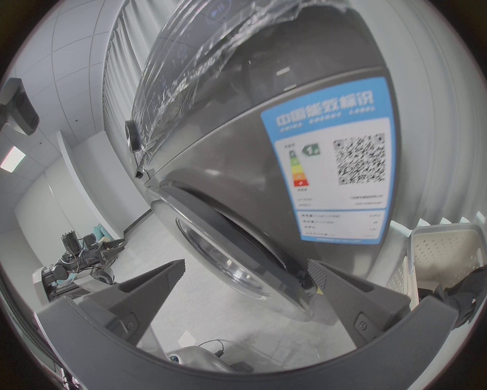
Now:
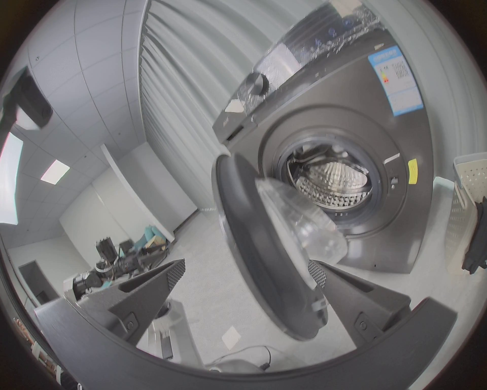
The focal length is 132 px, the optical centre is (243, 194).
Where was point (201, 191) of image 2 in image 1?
hidden
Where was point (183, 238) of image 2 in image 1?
[132, 241]
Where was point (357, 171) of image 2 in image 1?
hidden
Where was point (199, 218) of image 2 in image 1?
[151, 220]
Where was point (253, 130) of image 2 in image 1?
[149, 180]
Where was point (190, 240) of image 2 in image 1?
[138, 245]
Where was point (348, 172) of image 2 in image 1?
hidden
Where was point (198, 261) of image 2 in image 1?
[142, 271]
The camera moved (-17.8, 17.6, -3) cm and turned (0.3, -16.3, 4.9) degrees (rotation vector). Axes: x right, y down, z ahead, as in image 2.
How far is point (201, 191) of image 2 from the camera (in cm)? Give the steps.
Match in image 1: hidden, so can't triangulate
Estimated depth: about 276.9 cm
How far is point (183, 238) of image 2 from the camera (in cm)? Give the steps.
Match in image 1: (132, 241)
Lens distortion: too large to triangulate
Estimated depth: about 268.3 cm
